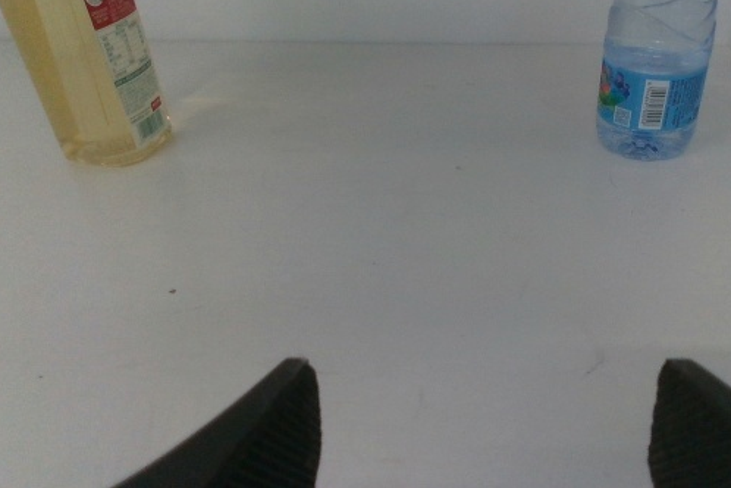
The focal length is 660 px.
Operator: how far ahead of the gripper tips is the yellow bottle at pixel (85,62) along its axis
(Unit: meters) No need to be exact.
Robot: 0.31 meters
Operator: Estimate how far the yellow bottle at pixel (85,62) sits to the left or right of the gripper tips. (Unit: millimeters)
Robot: left 228 millimeters
